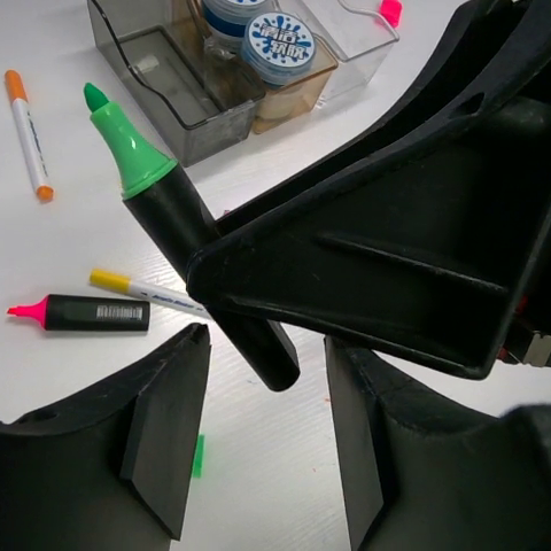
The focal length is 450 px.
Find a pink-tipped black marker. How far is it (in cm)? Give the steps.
Pixel: (86, 313)
Endpoints: (8, 312), (149, 314)
Size in the image = √((149 − 8)² + (314 − 312)²) = 141 px
Actual size ≈ 9.8 cm
Distance from the camera = focal length × actual size ÷ size in the image = 450 × 9.8 ÷ 141 = 31.3 cm
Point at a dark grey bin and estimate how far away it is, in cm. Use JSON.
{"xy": [160, 96], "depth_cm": 34.7}
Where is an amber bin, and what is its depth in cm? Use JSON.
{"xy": [297, 102], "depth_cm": 42.1}
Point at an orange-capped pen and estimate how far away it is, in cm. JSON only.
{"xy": [29, 131], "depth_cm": 36.8}
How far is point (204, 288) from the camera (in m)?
0.116
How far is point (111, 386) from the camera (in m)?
0.091
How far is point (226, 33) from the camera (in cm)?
40.4
